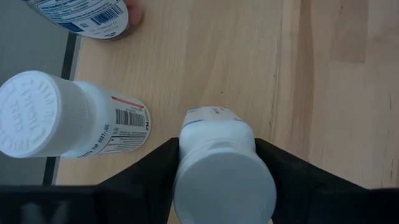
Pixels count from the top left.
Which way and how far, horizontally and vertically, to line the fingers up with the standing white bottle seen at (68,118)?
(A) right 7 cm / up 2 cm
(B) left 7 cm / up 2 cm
(B)
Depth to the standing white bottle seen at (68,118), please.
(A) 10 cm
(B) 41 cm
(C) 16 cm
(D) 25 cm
(A)
